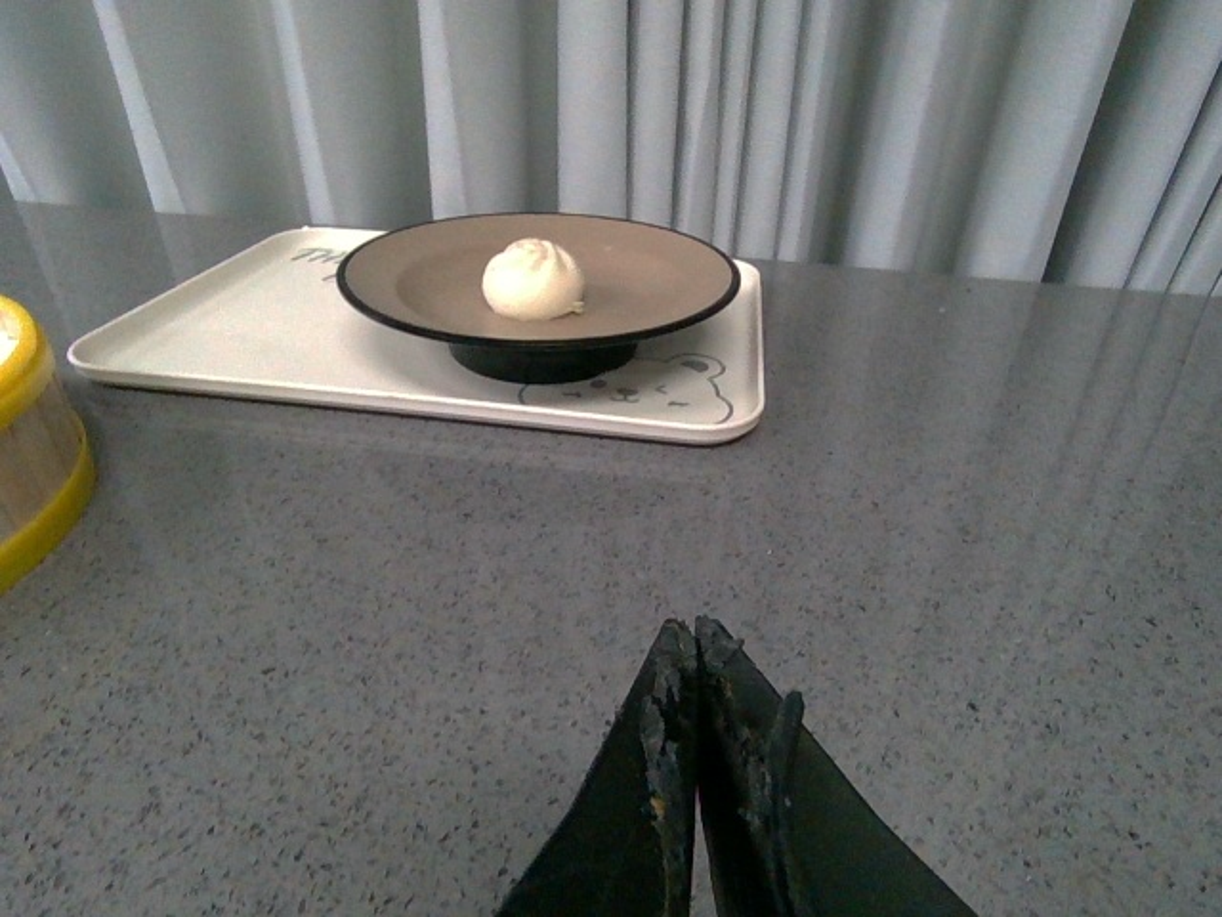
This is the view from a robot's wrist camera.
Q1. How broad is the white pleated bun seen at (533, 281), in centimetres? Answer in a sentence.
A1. The true width of the white pleated bun seen at (533, 281) is 5.7 cm.

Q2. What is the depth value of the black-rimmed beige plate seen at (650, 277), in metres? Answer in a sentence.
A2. Relative to the camera, the black-rimmed beige plate seen at (650, 277) sits at a depth of 0.480 m.

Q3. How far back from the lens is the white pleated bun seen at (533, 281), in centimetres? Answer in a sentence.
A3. Along the camera's viewing axis, the white pleated bun seen at (533, 281) is 41.8 cm out.

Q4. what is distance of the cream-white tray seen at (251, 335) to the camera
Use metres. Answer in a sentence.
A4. Measured from the camera, the cream-white tray seen at (251, 335) is 0.465 m away.

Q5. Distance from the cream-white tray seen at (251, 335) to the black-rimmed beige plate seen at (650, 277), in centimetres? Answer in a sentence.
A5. A straight line from the black-rimmed beige plate seen at (650, 277) to the cream-white tray seen at (251, 335) would be 24.9 cm long.

